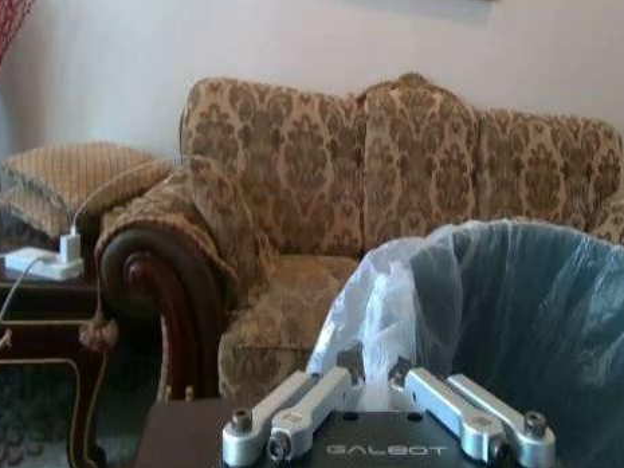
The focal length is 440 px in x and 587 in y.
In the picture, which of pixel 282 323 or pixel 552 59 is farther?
pixel 552 59

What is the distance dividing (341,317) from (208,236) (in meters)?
1.20

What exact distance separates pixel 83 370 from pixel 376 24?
5.326ft

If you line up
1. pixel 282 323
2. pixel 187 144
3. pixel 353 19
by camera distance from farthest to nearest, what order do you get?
1. pixel 353 19
2. pixel 187 144
3. pixel 282 323

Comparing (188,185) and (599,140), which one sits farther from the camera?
(599,140)

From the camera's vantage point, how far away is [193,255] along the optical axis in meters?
1.28

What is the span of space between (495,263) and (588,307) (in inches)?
2.24

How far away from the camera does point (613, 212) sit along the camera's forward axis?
6.258 ft

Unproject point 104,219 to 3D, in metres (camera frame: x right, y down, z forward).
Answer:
(-0.636, -0.036, 1.403)

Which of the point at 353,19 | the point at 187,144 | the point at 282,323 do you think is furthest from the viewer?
the point at 353,19

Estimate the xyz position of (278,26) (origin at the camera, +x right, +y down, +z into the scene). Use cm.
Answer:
(-15.4, -72.8, 203.8)

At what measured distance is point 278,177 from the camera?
181.2 centimetres

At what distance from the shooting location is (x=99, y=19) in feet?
6.42

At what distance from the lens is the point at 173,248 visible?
1.25m

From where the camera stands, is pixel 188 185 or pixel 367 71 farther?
pixel 367 71

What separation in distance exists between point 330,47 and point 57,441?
1.61 meters

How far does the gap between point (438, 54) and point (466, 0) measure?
248 mm

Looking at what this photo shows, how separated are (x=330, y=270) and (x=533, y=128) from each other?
1.11 metres

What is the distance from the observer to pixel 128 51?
198.6 cm

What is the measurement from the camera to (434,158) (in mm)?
1893

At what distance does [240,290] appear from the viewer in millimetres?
1388

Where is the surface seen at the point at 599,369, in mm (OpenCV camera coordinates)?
(167, 59, 240)

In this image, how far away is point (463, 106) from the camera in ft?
6.41
